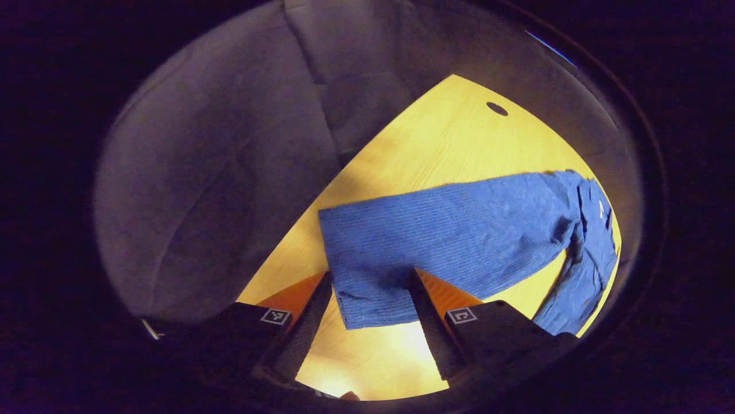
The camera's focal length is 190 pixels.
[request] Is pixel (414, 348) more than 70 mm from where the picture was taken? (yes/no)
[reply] yes
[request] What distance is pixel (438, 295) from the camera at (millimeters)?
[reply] 100
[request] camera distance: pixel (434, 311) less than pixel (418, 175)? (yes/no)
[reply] yes
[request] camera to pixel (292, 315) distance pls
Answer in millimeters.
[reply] 74
